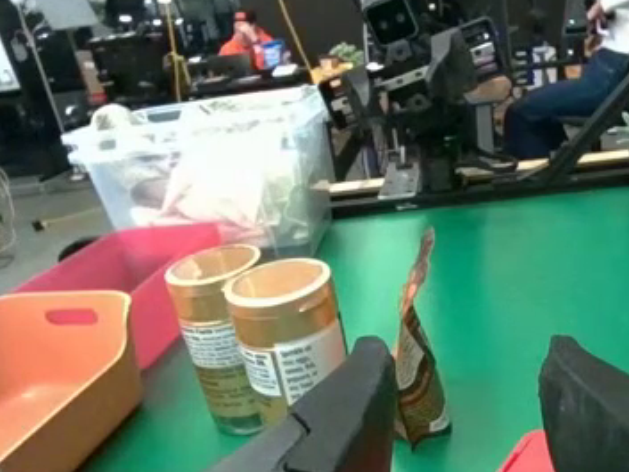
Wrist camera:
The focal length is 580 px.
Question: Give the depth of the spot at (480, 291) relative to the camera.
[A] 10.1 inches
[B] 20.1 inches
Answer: [B] 20.1 inches

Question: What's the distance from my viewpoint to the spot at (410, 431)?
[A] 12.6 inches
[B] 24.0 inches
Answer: [A] 12.6 inches

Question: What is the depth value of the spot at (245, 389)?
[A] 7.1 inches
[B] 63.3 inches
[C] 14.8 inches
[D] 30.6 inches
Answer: [C] 14.8 inches

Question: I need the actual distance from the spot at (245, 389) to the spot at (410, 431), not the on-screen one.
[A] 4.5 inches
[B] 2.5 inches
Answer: [A] 4.5 inches

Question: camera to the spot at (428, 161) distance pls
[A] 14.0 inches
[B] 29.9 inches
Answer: [B] 29.9 inches

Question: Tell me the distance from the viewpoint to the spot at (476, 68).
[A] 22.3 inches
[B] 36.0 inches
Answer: [A] 22.3 inches

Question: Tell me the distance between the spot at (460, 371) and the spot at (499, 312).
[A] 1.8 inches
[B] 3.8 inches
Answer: [B] 3.8 inches

